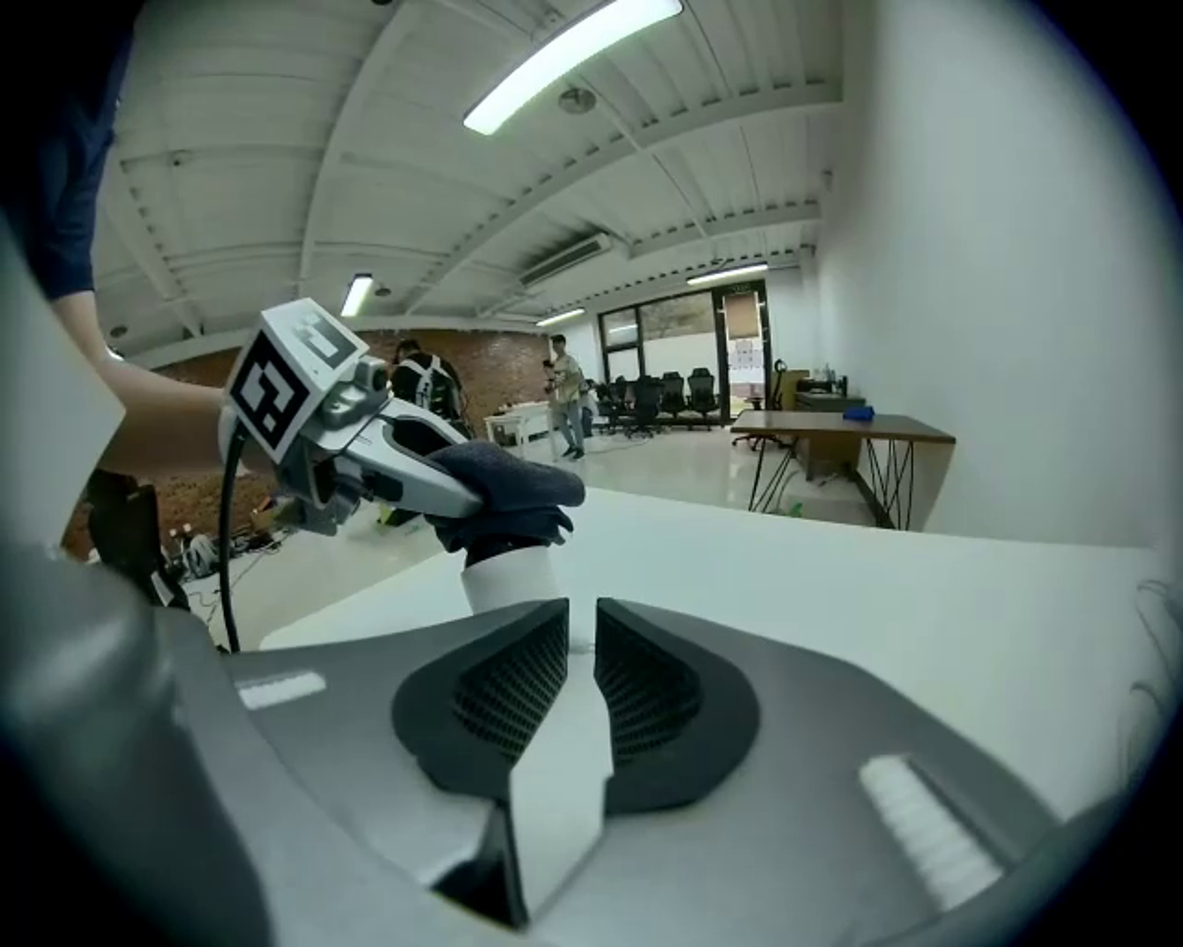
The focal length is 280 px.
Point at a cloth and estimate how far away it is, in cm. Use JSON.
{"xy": [524, 494], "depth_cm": 19.2}
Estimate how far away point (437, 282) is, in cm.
303.6
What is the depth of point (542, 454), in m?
4.280
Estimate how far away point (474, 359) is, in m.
4.780
